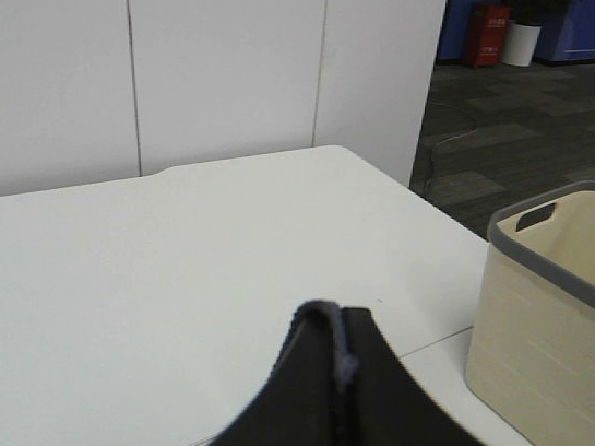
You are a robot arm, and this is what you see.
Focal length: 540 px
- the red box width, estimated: 33.7 centimeters
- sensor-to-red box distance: 468.6 centimeters
